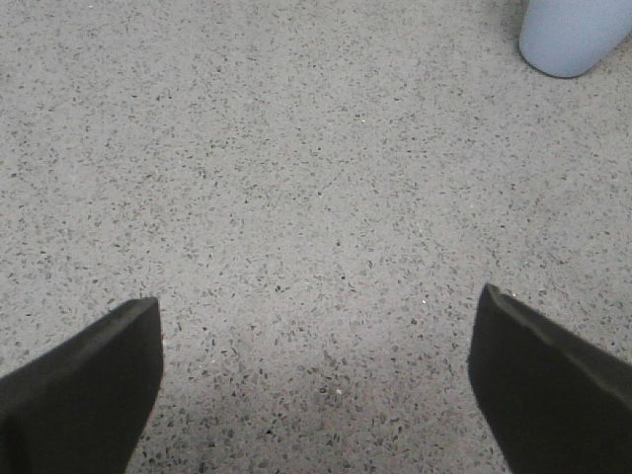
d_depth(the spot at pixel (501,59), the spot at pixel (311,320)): 12.1 cm
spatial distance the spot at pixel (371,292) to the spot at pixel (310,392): 5.8 cm
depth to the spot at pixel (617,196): 29.7 cm
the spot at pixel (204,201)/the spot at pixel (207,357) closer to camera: the spot at pixel (207,357)
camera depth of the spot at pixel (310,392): 21.7 cm
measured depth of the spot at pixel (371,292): 24.6 cm
